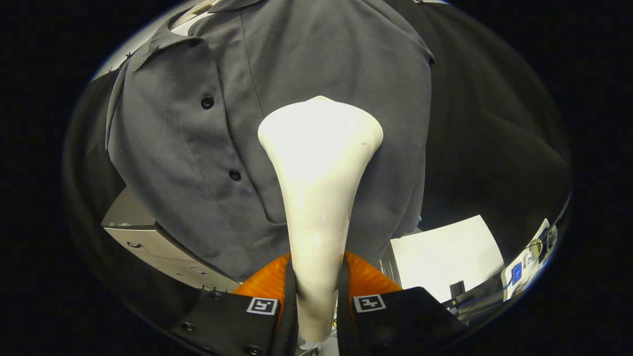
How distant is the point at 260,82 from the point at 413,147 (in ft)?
0.542

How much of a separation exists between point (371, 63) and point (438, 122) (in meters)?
1.005

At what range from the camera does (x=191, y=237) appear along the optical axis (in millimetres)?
230

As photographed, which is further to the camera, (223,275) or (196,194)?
(223,275)

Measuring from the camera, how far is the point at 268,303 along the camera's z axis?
0.193 ft

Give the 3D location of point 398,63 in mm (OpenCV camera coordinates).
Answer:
(76, -122, 116)

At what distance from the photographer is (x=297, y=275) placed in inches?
3.99

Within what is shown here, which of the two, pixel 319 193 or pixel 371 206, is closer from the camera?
pixel 319 193

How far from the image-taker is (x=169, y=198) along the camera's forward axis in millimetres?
193

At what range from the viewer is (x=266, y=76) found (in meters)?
0.132

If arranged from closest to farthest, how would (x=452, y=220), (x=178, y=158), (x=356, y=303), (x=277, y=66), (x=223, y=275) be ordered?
(x=356, y=303) → (x=277, y=66) → (x=178, y=158) → (x=223, y=275) → (x=452, y=220)

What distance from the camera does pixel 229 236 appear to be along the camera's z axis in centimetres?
24.4

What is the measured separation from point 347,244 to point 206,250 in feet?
0.827

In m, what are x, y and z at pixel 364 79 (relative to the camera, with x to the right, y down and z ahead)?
(0.044, -0.105, 0.135)

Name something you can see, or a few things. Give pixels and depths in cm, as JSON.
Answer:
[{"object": "white garment steamer", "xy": [320, 164], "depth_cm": 10.9}, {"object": "white tabletop", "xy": [446, 255], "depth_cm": 46.4}, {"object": "grey button-up shirt", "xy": [312, 51], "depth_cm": 12.0}]

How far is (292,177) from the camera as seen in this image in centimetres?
11.1

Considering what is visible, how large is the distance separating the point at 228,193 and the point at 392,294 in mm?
208

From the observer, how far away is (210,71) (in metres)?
0.119
